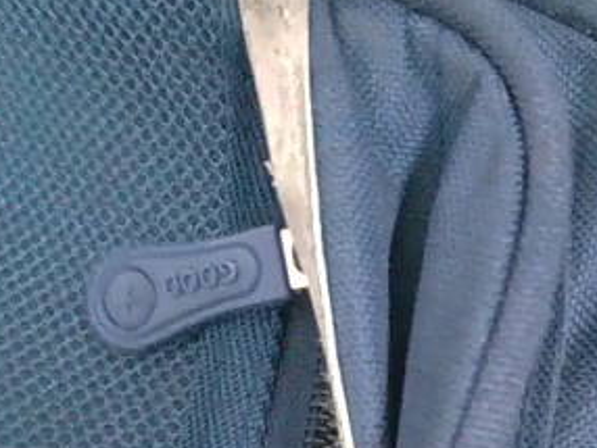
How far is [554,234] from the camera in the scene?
0.089 meters

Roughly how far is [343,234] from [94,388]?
0.038 m

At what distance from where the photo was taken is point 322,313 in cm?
9.5

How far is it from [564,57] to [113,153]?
0.208 feet

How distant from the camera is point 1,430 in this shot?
10.7cm

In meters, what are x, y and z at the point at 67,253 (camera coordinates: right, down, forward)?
(-0.030, 0.004, 0.112)

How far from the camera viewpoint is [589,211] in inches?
4.10

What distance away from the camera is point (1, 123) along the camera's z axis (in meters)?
0.120

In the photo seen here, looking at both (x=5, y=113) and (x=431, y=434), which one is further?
(x=5, y=113)

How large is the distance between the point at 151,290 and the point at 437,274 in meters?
0.037

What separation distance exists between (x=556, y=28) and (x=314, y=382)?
61mm

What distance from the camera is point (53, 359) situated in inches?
4.27

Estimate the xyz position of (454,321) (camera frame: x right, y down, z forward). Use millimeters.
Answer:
(16, 10, 84)

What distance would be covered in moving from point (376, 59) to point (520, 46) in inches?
0.71

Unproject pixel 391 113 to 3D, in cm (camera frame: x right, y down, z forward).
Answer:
(1.2, -1.4, 10.5)

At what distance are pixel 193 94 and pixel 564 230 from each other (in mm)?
52

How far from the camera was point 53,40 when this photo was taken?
0.119 m

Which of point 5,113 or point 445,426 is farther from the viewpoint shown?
point 5,113

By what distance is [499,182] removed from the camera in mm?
91

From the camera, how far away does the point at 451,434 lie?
0.252 ft

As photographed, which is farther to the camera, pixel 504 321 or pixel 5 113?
pixel 5 113
